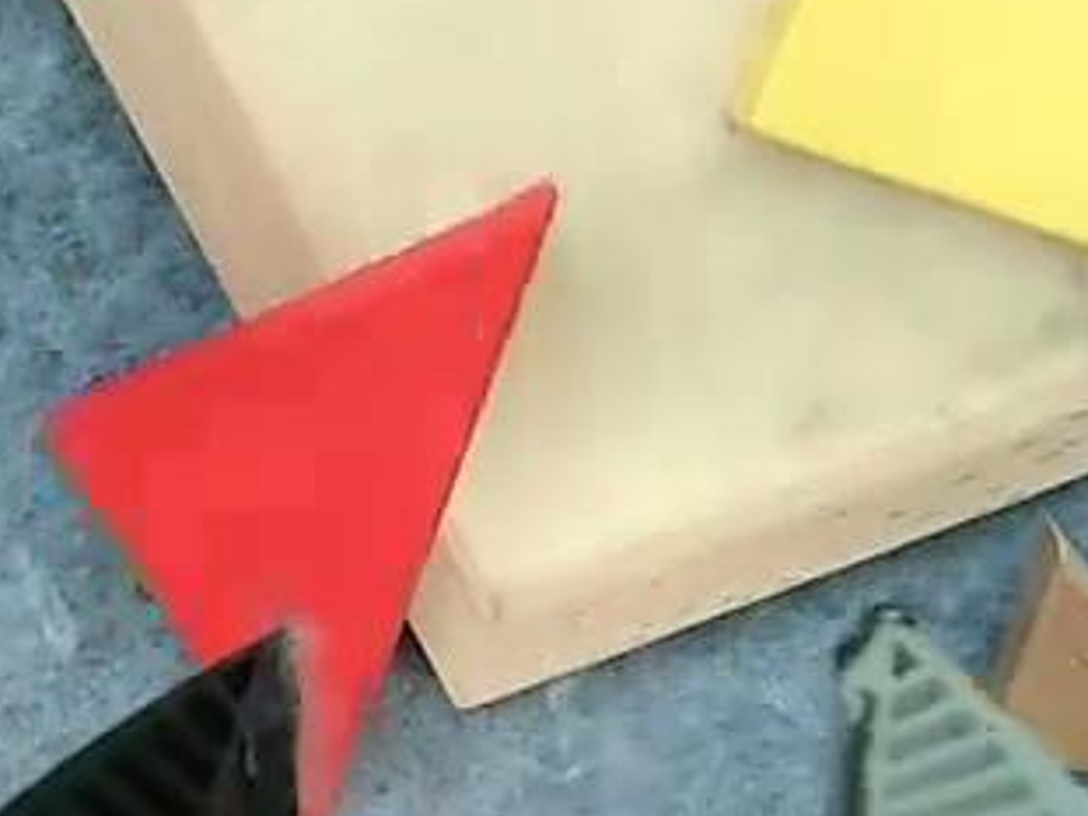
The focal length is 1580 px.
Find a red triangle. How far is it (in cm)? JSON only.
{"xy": [274, 467], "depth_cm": 18.5}
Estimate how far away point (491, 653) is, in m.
0.208
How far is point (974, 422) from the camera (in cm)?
19.2
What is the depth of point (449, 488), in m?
0.185
